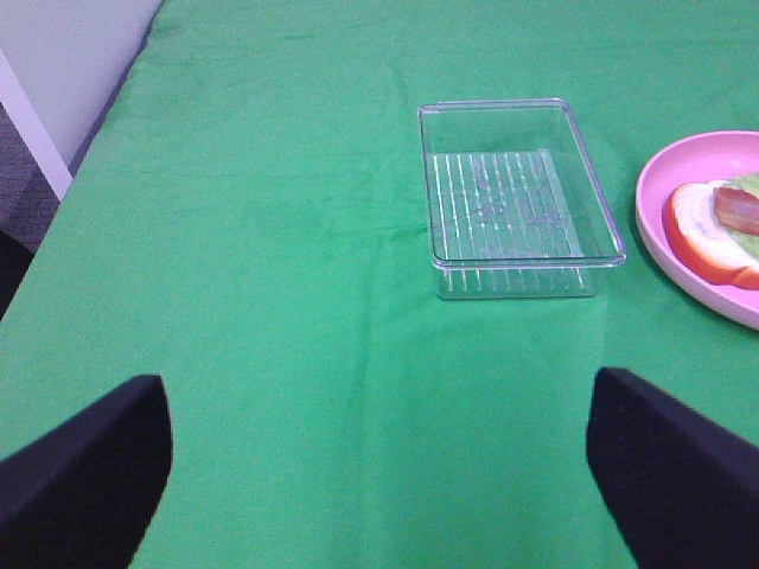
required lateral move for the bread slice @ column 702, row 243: right
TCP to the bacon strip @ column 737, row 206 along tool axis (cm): 34
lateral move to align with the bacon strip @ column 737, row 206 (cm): 28 to the right
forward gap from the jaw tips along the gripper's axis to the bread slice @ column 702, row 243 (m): 0.31
